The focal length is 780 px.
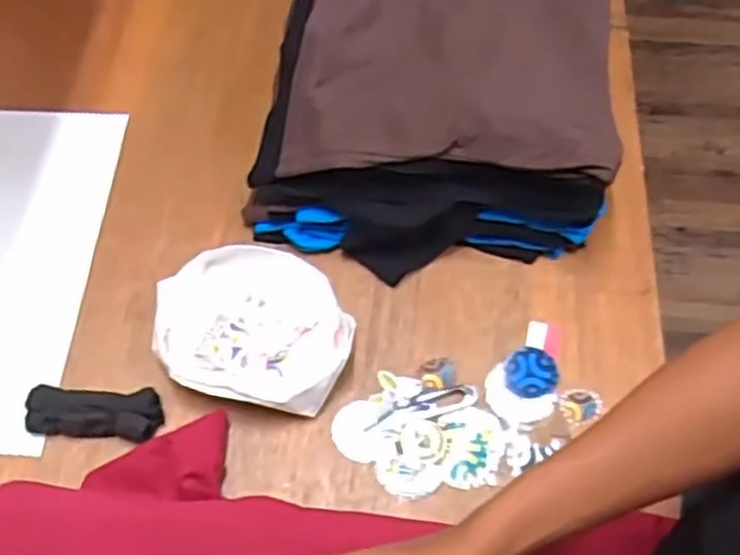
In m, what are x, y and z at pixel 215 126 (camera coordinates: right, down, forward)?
(-0.189, -0.186, 0.961)

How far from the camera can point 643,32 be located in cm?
213.8

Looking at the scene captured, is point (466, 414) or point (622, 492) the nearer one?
point (622, 492)

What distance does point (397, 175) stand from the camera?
2.565 ft

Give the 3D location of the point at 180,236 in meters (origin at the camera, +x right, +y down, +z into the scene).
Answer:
(-0.212, -0.046, 0.875)

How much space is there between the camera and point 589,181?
756 millimetres

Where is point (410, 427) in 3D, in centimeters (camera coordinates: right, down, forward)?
(3.9, 14.6, 76.7)

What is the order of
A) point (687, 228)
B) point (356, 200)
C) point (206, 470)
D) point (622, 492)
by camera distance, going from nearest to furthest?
point (622, 492) < point (206, 470) < point (356, 200) < point (687, 228)

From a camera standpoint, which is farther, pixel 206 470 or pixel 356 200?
pixel 356 200

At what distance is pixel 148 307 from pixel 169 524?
280 millimetres

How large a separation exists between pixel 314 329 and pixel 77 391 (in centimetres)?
24.4

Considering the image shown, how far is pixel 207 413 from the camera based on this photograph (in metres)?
0.765

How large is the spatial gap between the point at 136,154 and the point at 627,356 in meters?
0.595

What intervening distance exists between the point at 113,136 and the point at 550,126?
1.704 ft

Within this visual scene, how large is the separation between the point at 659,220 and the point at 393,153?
4.075 ft

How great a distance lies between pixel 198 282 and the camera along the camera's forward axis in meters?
0.814

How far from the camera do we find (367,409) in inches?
30.55

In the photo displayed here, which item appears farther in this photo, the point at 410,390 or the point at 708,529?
the point at 410,390

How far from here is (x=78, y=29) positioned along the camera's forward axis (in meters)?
1.105

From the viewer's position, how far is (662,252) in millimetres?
1771

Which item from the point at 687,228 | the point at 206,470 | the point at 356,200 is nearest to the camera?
the point at 206,470

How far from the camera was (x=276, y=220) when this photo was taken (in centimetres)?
84.8

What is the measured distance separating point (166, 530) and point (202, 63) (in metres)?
0.604
